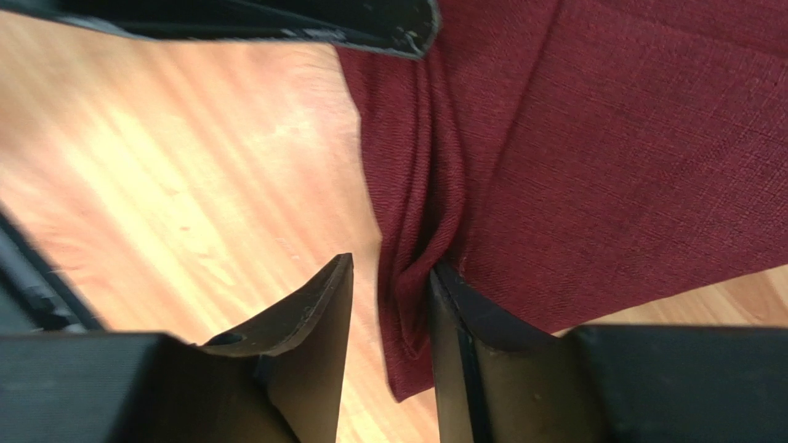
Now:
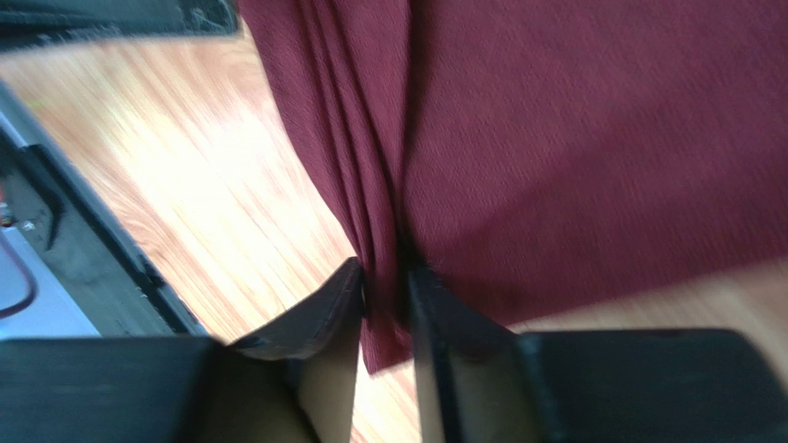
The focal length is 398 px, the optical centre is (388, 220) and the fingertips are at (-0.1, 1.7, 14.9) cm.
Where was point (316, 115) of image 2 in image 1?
[405, 135]
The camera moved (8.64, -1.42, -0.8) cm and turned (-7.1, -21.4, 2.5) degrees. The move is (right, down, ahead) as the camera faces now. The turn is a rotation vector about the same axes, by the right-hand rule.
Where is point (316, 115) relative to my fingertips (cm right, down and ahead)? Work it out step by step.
Match in image 1: (405, 135)
Lens distortion: small
With the camera's turn undone = (405, 135) rotated by (7.1, 21.4, -2.5) degrees = (562, 66)
Parallax in x = 562 - 316 = 246 px
Pixels from centre = 562 - 388 = 174 px
Depth = (focal length * move right - pixels from centre * move ahead) / parallax = (398 * 8.64 - 174 * (-0.8)) / 246 = (3438.72 - (-139.2)) / 246 = 3577.92 / 246 = 14.5 cm
Right of the camera = (x - centre x) * depth / focal length = (316 - 388) * 14.5 / 398 = -2.6 cm
Down from the camera = (y - centre y) * depth / focal length = (115 - 220) * 14.5 / 398 = -3.8 cm
From the fingertips = (right, down, depth) - fingertips = (-2.6, -3.8, 14.5) - (-0.1, 1.7, 14.9) = (-2.5, -5.5, -0.4) cm
Would closing now pinch that exact spot? no
